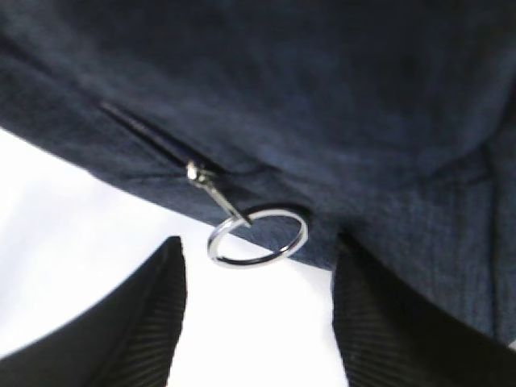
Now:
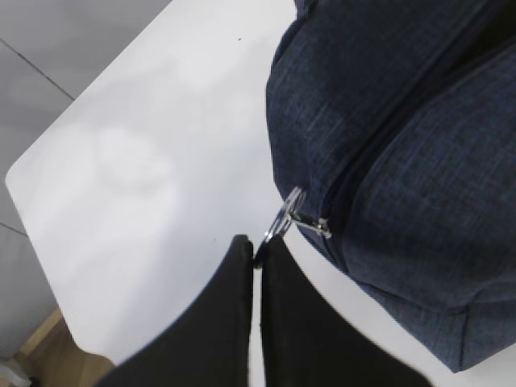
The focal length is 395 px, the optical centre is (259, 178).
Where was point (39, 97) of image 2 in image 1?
out of view
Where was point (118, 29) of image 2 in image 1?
out of view
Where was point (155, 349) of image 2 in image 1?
on the gripper
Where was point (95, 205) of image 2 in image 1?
out of view
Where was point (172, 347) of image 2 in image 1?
on the gripper
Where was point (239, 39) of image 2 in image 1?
out of view
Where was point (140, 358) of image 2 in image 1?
on the gripper
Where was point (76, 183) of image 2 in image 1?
out of view
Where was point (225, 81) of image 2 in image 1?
out of view
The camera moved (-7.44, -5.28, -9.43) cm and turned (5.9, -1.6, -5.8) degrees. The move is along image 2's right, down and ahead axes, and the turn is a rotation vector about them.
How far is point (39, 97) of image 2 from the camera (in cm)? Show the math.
Same point in image 1: out of view, so can't triangulate
Estimated depth ≈ 101.8 cm
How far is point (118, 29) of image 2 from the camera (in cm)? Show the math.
Same point in image 1: out of view, so can't triangulate
Estimated depth ≈ 98.7 cm
